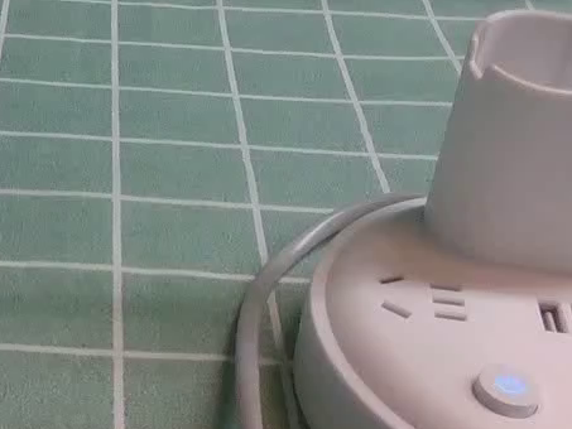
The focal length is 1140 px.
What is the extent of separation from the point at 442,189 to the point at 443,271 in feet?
0.079

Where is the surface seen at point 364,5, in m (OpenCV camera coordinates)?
(0.035, -0.097, 0.550)

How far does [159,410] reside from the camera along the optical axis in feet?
1.013

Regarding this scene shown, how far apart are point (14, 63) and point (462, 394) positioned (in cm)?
25.6

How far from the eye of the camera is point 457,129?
0.325 metres

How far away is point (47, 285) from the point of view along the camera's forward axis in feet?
1.137

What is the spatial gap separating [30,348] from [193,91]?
16.9 cm

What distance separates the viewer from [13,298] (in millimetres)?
338

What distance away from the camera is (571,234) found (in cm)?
32.5

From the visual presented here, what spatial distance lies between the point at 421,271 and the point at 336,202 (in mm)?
87

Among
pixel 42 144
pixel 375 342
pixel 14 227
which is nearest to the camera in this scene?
pixel 375 342

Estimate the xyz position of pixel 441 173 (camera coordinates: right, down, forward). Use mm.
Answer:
(43, -11, 335)

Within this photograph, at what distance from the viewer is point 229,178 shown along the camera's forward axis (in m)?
0.412

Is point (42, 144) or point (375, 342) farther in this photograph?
point (42, 144)

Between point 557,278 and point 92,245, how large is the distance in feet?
0.465

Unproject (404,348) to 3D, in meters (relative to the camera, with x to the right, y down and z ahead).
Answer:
(0.030, 0.035, 0.297)

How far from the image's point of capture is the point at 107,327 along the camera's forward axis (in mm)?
334

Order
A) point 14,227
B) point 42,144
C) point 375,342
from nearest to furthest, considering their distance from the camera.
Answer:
1. point 375,342
2. point 14,227
3. point 42,144

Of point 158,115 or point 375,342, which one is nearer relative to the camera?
point 375,342

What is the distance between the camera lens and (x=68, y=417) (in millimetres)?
301

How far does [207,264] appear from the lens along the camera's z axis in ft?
1.206

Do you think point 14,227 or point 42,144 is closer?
point 14,227

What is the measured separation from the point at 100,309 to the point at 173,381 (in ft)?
0.120
